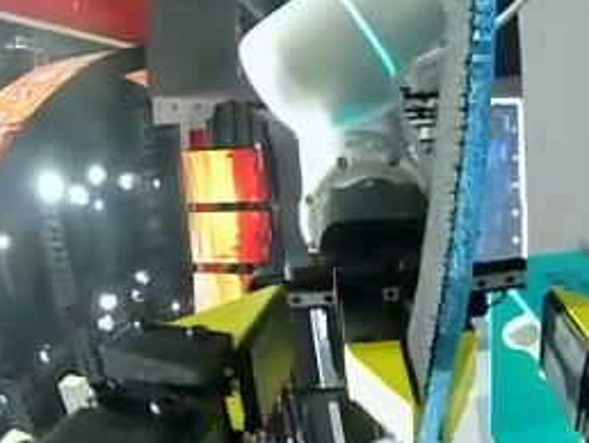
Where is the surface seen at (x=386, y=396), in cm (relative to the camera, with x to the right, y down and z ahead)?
(2.5, 5.5, 14.3)

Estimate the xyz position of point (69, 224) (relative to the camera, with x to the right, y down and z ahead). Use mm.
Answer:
(-2716, 172, 5368)

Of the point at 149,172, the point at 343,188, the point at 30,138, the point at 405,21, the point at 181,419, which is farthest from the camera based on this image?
the point at 149,172

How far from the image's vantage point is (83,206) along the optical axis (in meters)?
5.537

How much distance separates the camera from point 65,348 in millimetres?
5323

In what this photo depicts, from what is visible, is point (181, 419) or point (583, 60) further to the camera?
point (583, 60)

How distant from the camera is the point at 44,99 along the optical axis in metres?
4.553

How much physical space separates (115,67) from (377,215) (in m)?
6.075

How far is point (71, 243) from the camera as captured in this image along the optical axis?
5.423 meters

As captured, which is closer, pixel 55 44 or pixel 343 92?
pixel 343 92

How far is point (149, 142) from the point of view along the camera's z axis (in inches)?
254.85

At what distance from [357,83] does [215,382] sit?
0.945 feet

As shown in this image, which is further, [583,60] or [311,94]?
[583,60]

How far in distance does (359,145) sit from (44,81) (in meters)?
5.224

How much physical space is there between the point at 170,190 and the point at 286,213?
1667 millimetres

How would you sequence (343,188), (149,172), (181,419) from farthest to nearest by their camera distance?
(149,172) → (343,188) → (181,419)

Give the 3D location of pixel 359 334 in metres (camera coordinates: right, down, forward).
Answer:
(0.022, 0.042, 0.175)

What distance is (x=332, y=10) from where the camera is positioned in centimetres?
33.2

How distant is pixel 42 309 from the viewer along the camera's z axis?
198.07 inches

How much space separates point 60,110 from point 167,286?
9.668 feet

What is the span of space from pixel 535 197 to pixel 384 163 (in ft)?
1.955

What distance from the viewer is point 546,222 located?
729mm

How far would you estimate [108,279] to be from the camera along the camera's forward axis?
602.6 centimetres
